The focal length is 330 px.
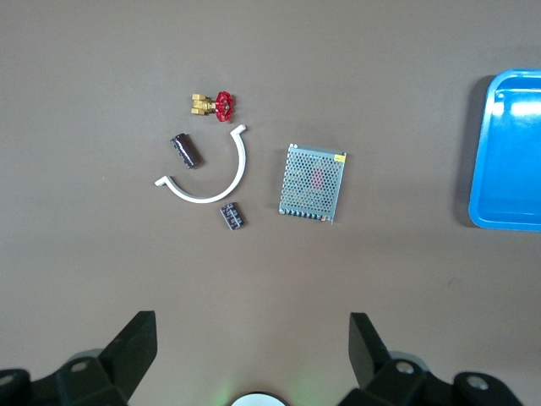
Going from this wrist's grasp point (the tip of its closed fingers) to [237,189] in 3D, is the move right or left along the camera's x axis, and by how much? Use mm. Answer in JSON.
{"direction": "left", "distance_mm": 58}

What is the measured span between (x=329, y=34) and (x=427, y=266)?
46.0 centimetres

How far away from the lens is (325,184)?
57.1cm

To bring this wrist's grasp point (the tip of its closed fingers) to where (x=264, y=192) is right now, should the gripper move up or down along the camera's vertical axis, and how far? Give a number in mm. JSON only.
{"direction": "up", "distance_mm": 89}

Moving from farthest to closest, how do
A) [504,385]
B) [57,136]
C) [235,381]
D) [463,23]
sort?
1. [235,381]
2. [57,136]
3. [463,23]
4. [504,385]

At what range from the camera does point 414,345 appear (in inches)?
25.72

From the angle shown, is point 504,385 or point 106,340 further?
point 106,340

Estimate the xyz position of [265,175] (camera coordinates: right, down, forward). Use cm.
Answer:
(-1.5, -5.8, 61.4)

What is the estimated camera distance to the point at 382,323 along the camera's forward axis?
0.650m

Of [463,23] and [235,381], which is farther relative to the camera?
[235,381]

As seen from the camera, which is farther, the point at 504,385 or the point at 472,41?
the point at 472,41

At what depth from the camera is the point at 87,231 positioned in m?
0.665

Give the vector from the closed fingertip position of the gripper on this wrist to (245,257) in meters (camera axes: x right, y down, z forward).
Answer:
(-0.044, 0.038, 0.484)

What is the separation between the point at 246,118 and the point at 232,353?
0.482 m

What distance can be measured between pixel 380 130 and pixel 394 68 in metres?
0.107

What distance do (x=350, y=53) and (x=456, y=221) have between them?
35.7 cm

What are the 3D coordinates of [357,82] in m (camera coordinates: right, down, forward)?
(0.147, -0.217, 0.570)

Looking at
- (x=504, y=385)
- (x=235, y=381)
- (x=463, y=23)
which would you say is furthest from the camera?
(x=235, y=381)

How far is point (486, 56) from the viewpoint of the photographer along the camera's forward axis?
0.545 m

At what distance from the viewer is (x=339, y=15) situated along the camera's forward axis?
0.552 m

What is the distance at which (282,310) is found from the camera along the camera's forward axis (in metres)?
0.663

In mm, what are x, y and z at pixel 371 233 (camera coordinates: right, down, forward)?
(186, 51, 618)

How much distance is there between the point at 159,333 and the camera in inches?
27.39

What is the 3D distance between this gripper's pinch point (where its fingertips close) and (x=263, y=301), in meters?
0.515

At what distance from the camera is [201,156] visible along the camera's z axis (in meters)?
0.618

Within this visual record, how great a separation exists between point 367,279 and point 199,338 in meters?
0.369

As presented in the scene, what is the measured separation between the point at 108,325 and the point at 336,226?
20.81 inches
